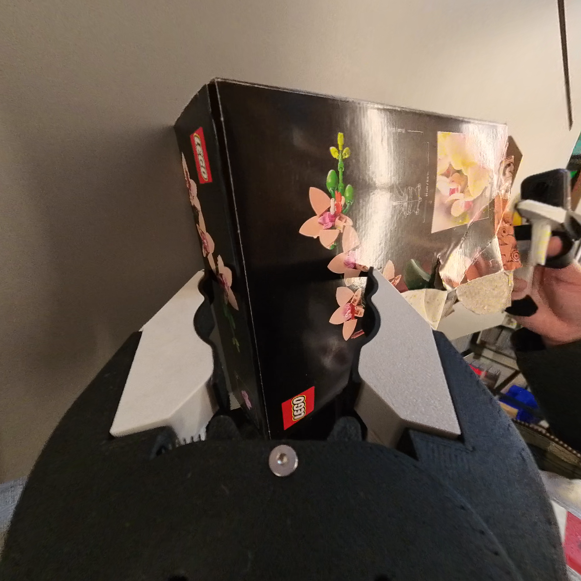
Of the two, the plain grey wall @ (78, 157) and the point at (215, 321), the one nearest the camera is the plain grey wall @ (78, 157).
The point at (187, 392) has a depth from the camera of 7 cm.
The distance between the lens and the point at (16, 115) is 10 cm.
From the lens, the black building-toy box @ (314, 195) is about 12 cm away.
